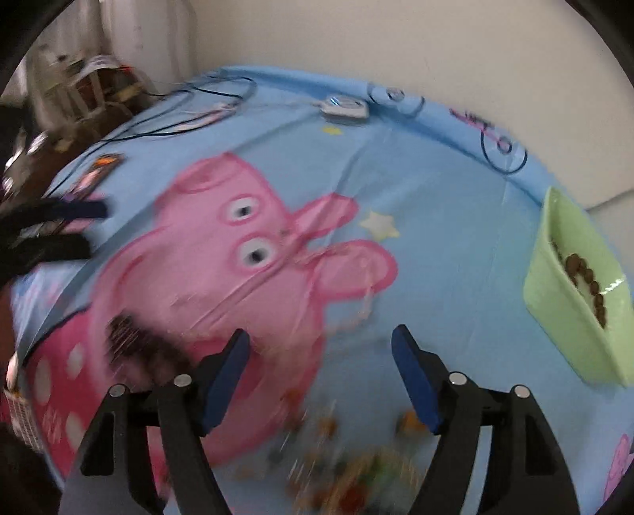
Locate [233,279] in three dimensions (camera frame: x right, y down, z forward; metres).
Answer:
(-0.051, 0.006, 0.137)

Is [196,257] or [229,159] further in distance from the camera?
[229,159]

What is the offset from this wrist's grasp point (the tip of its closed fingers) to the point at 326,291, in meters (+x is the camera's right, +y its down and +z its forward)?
(0.003, -0.025, 0.005)

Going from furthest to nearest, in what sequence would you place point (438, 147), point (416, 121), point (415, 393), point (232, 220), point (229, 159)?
point (416, 121)
point (438, 147)
point (229, 159)
point (232, 220)
point (415, 393)

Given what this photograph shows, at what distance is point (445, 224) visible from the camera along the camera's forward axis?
6.46 inches

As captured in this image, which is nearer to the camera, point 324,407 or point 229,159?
point 324,407

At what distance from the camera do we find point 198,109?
28.0 centimetres

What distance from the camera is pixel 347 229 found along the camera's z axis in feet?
0.516

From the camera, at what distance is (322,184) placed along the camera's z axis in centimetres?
18.1

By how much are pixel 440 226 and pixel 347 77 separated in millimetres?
305

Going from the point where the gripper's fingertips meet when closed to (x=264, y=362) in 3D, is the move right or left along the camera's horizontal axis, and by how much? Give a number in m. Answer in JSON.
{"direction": "left", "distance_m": 0.029}

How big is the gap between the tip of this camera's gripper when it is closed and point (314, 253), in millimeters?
50

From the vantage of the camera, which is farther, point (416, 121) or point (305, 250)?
point (416, 121)

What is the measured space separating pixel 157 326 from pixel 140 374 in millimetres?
32

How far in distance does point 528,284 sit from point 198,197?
0.902 ft

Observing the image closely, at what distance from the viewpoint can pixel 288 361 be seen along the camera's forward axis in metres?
0.115

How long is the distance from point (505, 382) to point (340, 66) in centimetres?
44.0

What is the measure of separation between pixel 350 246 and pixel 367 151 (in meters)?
0.116

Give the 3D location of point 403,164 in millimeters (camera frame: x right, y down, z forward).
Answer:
(77, -97, 200)

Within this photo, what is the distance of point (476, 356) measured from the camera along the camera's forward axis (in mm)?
114

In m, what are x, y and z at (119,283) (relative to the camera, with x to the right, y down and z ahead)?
(-0.147, 0.010, 0.133)

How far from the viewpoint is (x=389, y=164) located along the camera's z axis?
7.80 inches

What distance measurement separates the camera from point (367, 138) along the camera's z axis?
0.725 ft

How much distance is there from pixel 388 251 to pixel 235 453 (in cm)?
14.5

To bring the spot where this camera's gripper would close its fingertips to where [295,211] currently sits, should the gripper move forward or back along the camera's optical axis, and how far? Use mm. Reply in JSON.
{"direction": "forward", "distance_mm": 36}

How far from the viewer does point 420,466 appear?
8.4 cm

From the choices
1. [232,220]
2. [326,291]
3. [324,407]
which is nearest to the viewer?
[324,407]
